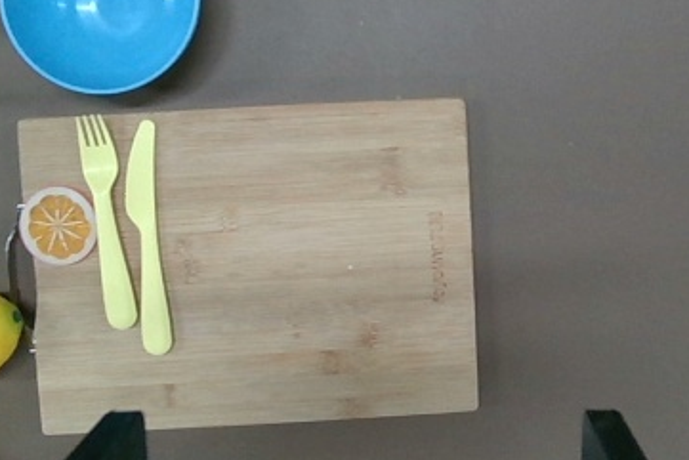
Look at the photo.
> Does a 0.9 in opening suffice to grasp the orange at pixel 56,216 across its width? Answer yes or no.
no
